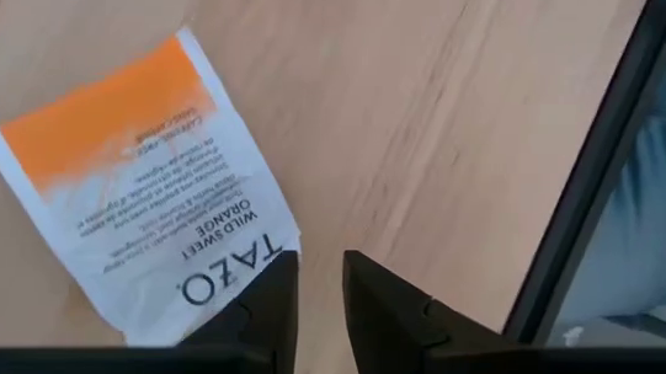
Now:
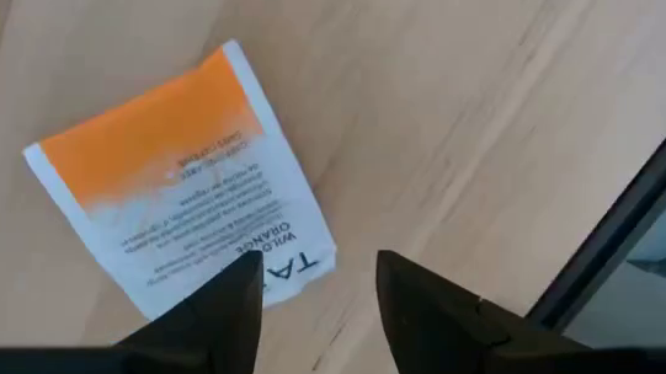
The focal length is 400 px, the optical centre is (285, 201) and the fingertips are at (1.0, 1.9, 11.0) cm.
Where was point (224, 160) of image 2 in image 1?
[180, 135]
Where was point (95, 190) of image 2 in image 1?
[51, 169]
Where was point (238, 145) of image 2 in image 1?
[194, 121]
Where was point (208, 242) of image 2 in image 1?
[167, 221]
